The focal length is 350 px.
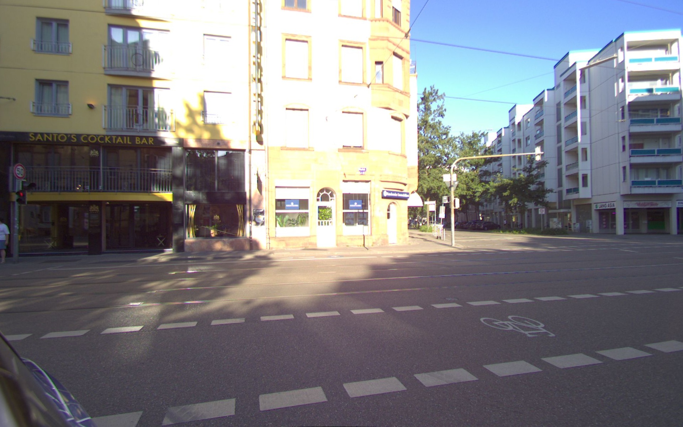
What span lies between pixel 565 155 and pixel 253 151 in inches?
1549

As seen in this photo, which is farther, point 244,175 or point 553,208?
point 553,208

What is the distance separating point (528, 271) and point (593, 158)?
119 feet

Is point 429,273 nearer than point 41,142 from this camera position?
Yes

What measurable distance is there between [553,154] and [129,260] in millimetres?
49803

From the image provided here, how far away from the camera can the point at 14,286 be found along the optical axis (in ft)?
28.0

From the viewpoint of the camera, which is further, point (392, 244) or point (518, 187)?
point (518, 187)

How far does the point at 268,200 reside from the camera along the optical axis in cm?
1785

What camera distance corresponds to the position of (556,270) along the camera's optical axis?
32.8ft

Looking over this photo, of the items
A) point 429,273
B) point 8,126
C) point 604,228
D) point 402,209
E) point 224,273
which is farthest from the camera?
point 604,228

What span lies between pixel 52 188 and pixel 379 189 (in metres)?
15.3

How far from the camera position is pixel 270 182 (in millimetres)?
17953

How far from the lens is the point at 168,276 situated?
32.4 feet

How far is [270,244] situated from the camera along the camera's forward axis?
700 inches

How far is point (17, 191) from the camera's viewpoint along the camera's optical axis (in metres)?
15.4

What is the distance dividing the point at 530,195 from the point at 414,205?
25.8 meters

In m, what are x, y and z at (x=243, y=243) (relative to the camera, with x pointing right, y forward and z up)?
(-4.55, 17.51, -1.48)

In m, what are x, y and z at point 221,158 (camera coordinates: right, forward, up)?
(-5.73, 17.72, 2.60)

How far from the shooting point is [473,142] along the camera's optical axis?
6614cm

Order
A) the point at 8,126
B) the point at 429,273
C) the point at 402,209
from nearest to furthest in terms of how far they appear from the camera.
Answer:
1. the point at 429,273
2. the point at 8,126
3. the point at 402,209

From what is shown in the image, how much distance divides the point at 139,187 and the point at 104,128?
2.91 metres

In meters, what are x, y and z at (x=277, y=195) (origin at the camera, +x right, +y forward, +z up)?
(-3.03, 18.30, 0.86)

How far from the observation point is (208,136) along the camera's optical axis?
1712 centimetres
